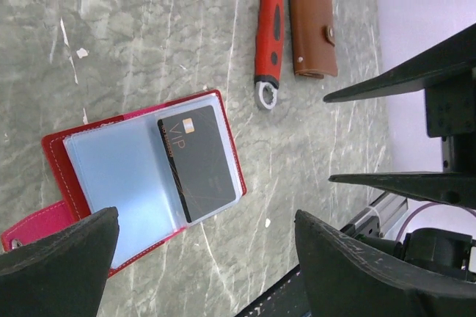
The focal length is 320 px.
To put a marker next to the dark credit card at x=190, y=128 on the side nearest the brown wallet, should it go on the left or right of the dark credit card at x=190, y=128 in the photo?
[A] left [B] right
B
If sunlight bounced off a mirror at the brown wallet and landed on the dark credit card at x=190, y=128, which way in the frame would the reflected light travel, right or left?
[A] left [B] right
A
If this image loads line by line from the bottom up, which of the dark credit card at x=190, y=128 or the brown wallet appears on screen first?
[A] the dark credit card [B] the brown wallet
A
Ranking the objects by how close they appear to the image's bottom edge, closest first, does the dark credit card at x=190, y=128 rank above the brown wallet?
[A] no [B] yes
B
